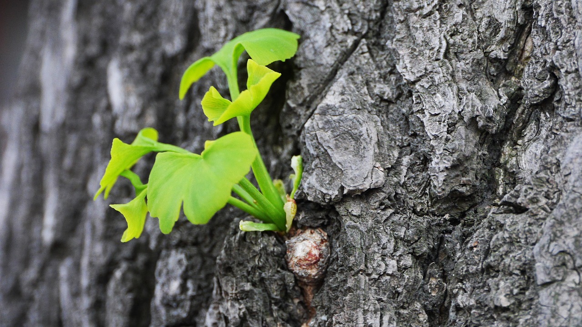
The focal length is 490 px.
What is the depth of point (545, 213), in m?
0.127
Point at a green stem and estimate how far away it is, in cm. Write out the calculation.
Position in the image: (258, 161)
Opposite edges: (228, 74), (283, 220)
Size in the image = √((283 - 228)² + (220 - 74)²) = 156 px
Real size ≈ 4.7 cm
Distance = focal length × real size / size in the image = 490 × 4.7 / 156 = 14.8 cm
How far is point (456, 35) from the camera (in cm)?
15.1
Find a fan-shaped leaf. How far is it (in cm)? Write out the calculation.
Position in the image: (233, 49)
Opposite edges: (182, 76), (298, 35)
Size in the image = √((298 - 182)² + (76 - 35)²) = 123 px
Real size ≈ 4.0 cm
Distance = focal length × real size / size in the image = 490 × 4.0 / 123 = 15.9 cm
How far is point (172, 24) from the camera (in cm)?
20.9
